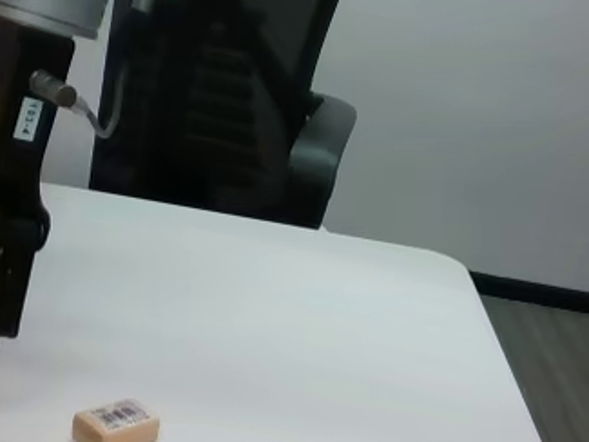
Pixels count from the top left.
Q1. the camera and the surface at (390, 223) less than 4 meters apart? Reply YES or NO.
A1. YES

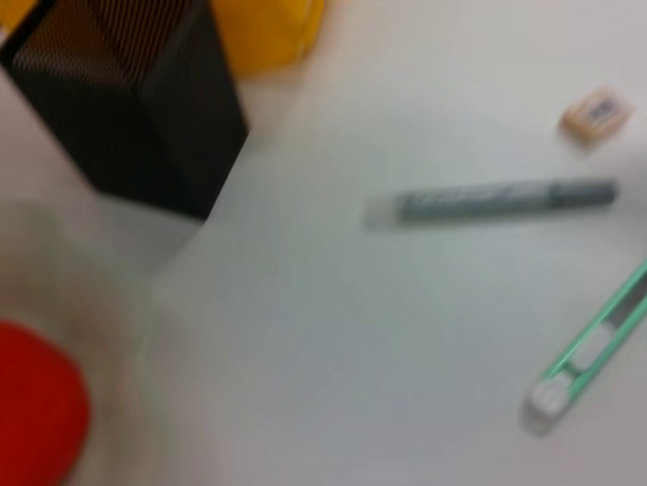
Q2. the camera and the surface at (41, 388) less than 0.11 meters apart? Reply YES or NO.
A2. NO

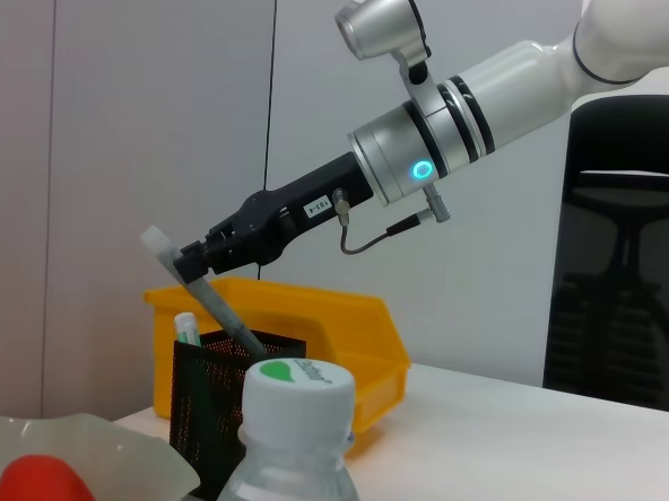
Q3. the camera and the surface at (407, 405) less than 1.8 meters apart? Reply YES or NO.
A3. YES

